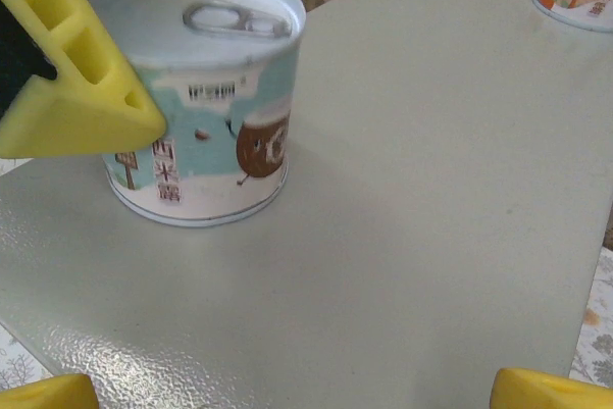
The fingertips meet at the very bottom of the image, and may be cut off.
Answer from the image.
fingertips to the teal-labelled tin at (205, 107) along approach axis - 0.05 m.
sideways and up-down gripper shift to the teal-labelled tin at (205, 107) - Left: 0.02 m / up: 0.06 m.
